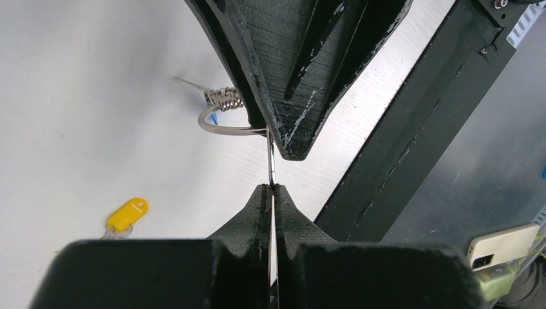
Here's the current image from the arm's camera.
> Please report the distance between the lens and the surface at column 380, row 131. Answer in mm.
363 mm
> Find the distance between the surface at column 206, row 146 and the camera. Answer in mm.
306 mm
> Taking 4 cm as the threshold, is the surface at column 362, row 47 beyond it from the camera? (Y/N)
Y
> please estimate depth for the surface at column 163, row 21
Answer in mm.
251 mm
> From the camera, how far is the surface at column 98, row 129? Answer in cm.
26.9 cm
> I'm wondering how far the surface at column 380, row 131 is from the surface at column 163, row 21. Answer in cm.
27.6 cm
